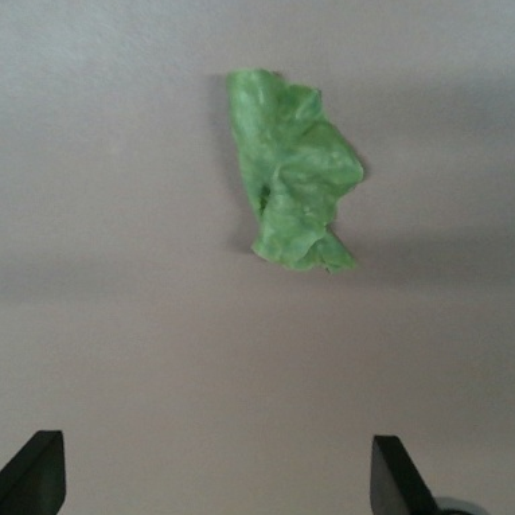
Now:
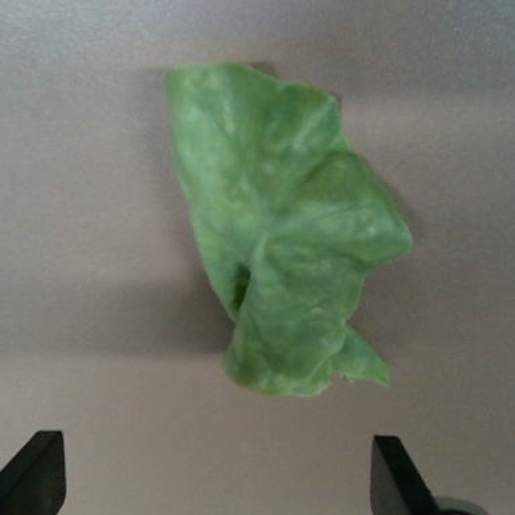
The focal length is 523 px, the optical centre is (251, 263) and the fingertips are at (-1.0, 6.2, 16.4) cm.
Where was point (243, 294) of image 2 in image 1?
[266, 203]
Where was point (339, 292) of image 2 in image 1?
[322, 205]
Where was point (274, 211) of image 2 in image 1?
[284, 151]
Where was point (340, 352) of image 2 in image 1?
[322, 245]
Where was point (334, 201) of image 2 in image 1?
[317, 146]
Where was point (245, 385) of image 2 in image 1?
[266, 257]
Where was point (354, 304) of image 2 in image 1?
[331, 215]
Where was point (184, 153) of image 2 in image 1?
[236, 115]
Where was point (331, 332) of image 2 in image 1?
[316, 227]
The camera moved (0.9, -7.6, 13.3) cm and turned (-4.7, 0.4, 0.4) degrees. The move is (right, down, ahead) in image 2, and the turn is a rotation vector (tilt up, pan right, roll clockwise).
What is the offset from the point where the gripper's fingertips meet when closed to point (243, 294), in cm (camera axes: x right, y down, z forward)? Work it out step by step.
Same point in image 1: (266, 203)
Lens distortion: small
Corrected for the turn = (266, 203) rotated by (4.7, -0.4, -0.4) degrees = (262, 159)
Parallax in y = 159 - 294 = -135 px
Pixels from centre = 159 - 263 = -104 px
Depth = (focal length * move down - pixels from centre * move ahead) / parallax = (523 * (-7.6) - (-104) * 13.3) / (-135) = (-3974.8 - (-1383.2)) / (-135) = -2591.6 / (-135) = 19.2 cm
Right of the camera = (x - centre x) * depth / focal length = (243 - 251) * 19.2 / 523 = -0.3 cm
Down from the camera = (y - centre y) * depth / focal length = (294 - 263) * 19.2 / 523 = 1.1 cm
From the fingertips = (right, down, depth) - fingertips = (-0.3, 1.1, 19.2) - (-1.0, 6.2, 16.4) = (0.7, -5.1, 2.8) cm
Between the fingers? no
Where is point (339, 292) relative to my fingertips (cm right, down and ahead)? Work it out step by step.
Same point in image 1: (322, 205)
Lens distortion: small
Corrected for the turn = (322, 205) rotated by (4.7, -0.4, -0.4) degrees = (319, 161)
Parallax in y = 161 - 292 = -131 px
Pixels from centre = 161 - 263 = -102 px
Depth = (focal length * move down - pixels from centre * move ahead) / parallax = (523 * (-7.6) - (-102) * 13.3) / (-131) = (-3974.8 - (-1356.6)) / (-131) = -2618.2 / (-131) = 20.0 cm
Right of the camera = (x - centre x) * depth / focal length = (339 - 251) * 20.0 / 523 = 3.4 cm
Down from the camera = (y - centre y) * depth / focal length = (292 - 263) * 20.0 / 523 = 1.1 cm
From the fingertips = (right, down, depth) - fingertips = (3.4, 1.1, 20.0) - (-1.0, 6.2, 16.4) = (4.4, -5.1, 3.6) cm
Between the fingers? no
